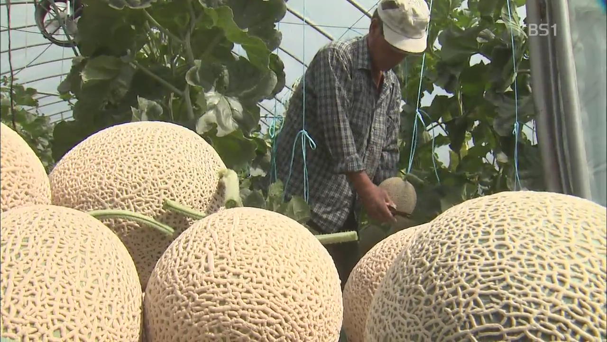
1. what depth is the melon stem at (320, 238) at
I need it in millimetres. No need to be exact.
741 mm
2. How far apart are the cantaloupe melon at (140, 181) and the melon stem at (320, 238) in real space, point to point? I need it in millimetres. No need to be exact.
155 mm
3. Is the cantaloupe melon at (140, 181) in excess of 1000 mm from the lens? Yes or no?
no
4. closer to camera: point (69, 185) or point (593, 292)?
point (593, 292)
